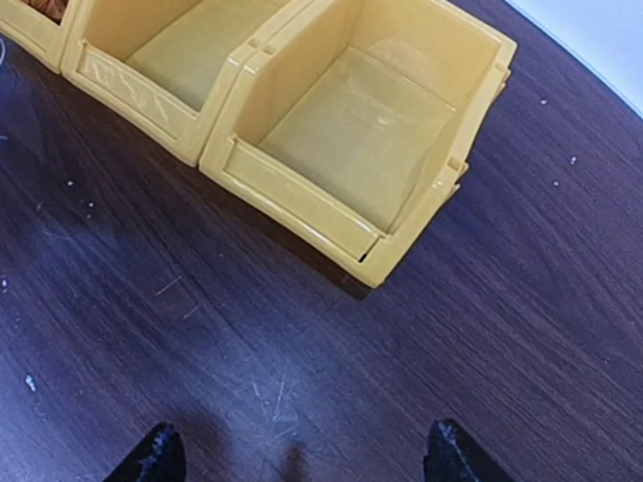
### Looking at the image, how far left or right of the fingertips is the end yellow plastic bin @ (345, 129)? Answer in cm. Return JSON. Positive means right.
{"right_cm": 3}

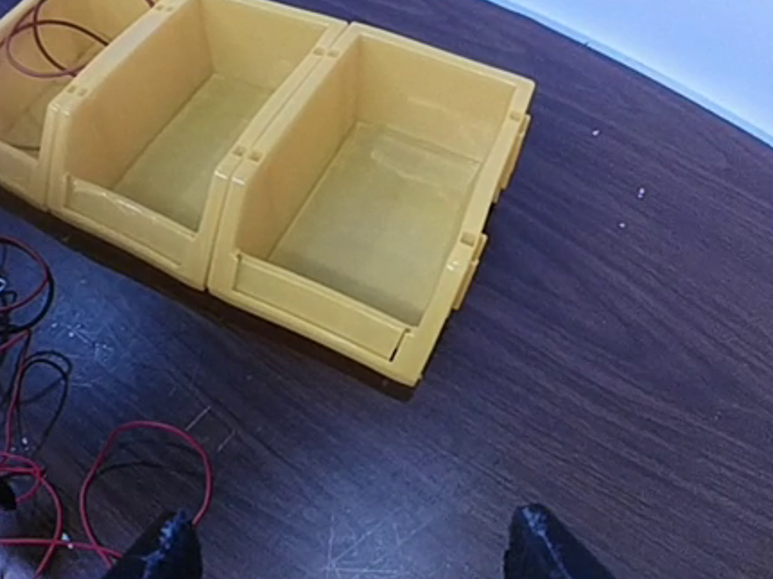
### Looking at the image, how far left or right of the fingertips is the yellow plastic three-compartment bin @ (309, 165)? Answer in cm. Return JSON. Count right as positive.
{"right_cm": -2}

